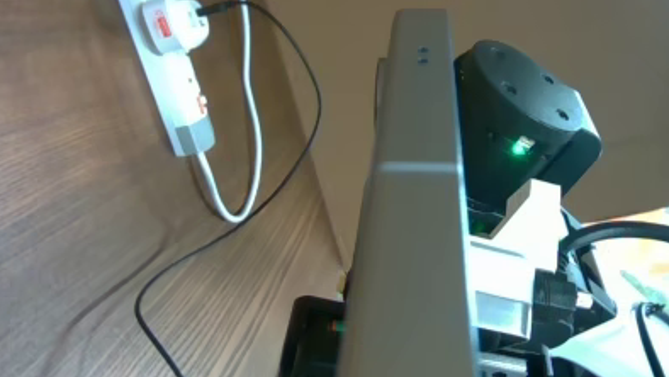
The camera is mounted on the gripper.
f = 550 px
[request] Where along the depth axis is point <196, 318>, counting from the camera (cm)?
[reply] Approximately 55.5 cm
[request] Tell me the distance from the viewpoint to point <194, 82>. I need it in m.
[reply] Approximately 0.585 m
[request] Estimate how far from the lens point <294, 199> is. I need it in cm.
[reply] Approximately 87.4 cm
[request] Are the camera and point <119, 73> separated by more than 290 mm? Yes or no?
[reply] Yes
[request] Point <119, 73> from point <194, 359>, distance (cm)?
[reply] Approximately 26.7 cm
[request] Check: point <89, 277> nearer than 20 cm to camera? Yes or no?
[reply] No
